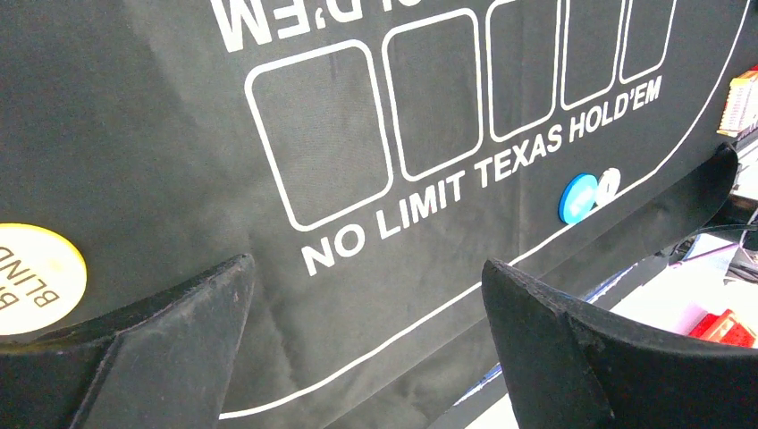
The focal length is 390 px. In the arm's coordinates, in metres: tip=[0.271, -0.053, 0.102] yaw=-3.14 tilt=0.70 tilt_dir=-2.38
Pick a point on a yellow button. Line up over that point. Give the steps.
Yellow button: at (35, 277)
Where the gripper would land: (287, 197)
Offset right in the image ≈ -0.115 m
Offset up in the image ≈ -0.013 m
Image right, in the arm's axes = (cos(yaw), sin(yaw)) = (cos(-3.14), sin(-3.14)) = (-1.000, -0.002)
Image up, in the arm's axes = (-sin(yaw), cos(yaw)) = (0.002, -1.000)
Move = offset right × image right + offset up × image up = -0.115 × (-1.000, -0.002) + (-0.013) × (0.002, -1.000) = (0.115, 0.013) m
Goal = tip + move = (0.271, -0.053) + (0.115, 0.013) = (0.386, -0.040) m
Distance to move = √(0.115² + 0.013²) = 0.116 m
Already lined up (within 0.02 m)? 0.116 ≥ 0.02, so no
